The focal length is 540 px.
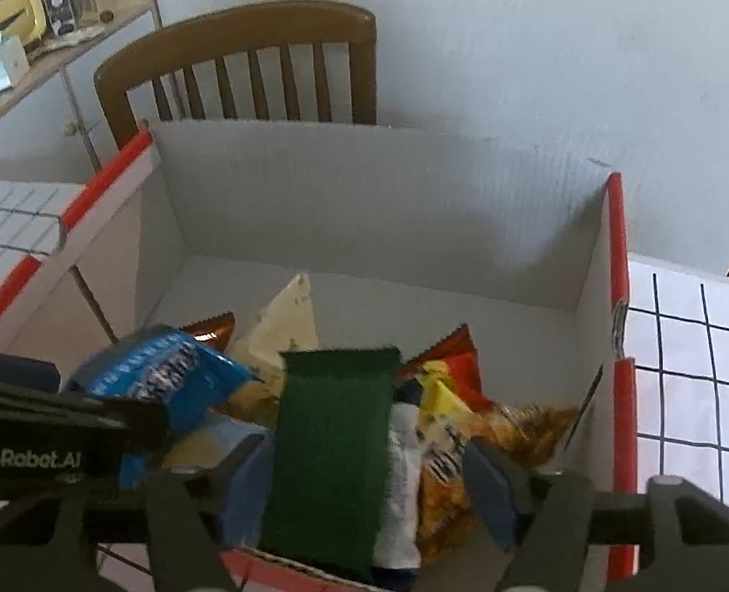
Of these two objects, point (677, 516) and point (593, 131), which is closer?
point (677, 516)

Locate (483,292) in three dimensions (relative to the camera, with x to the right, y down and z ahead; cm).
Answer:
(7.5, -0.3, 33.3)

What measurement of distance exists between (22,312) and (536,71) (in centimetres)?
92.6

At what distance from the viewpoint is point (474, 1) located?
83.5 cm

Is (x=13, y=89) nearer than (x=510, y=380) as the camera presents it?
No

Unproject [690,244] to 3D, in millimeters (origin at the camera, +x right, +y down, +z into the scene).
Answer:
(739, -125, 1064)

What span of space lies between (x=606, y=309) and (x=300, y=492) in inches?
5.58

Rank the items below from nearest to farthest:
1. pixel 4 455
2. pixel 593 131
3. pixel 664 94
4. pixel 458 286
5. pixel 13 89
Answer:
pixel 4 455 < pixel 458 286 < pixel 13 89 < pixel 664 94 < pixel 593 131

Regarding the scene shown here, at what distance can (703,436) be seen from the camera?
257 mm

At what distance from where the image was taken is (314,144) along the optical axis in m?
0.30

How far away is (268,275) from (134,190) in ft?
0.35

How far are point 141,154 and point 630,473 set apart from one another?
30.8 cm

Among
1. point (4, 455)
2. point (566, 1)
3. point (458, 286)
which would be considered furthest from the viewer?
point (566, 1)

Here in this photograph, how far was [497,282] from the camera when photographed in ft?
1.06

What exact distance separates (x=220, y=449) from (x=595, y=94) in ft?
3.13

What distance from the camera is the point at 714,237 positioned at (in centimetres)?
102.9

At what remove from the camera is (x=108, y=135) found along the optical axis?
2.905 ft

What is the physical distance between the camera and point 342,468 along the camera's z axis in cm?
18.3

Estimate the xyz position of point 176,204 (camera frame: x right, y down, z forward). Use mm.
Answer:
(-128, -63, 350)

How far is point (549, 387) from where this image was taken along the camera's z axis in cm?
28.9

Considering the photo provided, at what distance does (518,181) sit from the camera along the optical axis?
0.27 meters

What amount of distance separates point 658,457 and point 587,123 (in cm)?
85.4

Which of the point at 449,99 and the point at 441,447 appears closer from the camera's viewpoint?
the point at 441,447
